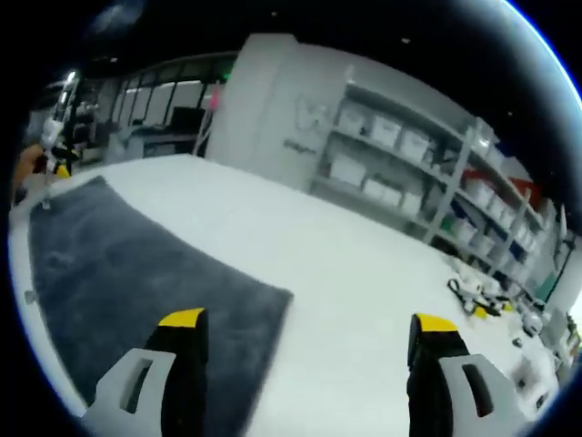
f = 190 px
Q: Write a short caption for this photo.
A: Gripper over a white table with dark cloth
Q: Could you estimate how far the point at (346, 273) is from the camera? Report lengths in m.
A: 0.42m
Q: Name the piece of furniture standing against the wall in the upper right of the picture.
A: Shelving unit
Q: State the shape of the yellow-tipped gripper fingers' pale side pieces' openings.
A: Elongated slots
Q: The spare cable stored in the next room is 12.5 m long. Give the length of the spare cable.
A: 12.5 m
